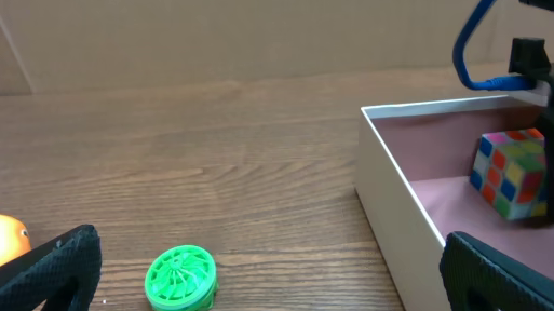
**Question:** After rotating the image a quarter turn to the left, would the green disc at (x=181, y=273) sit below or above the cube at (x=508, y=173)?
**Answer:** Below.

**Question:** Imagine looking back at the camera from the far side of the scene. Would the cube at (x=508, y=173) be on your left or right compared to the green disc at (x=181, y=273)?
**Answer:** Left.

